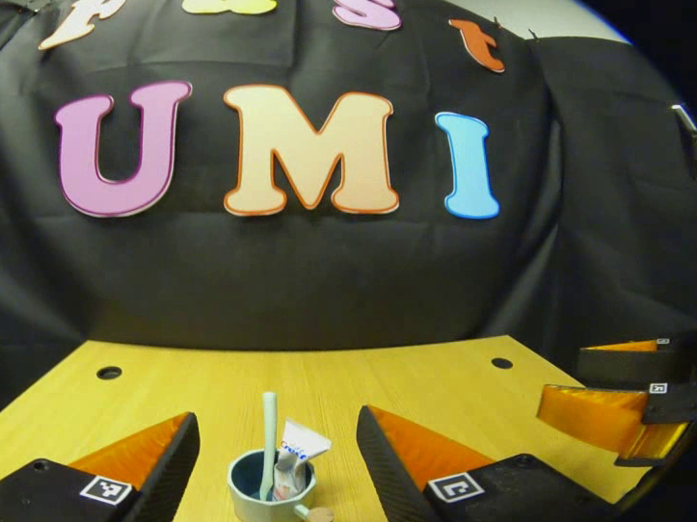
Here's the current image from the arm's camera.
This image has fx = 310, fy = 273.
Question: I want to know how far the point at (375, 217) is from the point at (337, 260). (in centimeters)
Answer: That's roughly 12 cm.

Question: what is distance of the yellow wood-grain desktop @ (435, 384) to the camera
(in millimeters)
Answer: Its depth is about 536 mm.

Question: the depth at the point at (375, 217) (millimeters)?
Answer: It's roughly 614 mm from the lens.

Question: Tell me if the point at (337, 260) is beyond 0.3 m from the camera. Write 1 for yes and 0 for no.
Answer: 1

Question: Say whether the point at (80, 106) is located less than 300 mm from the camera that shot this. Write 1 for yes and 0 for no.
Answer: 0

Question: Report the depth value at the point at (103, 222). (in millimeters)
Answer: I'd say 435 mm.

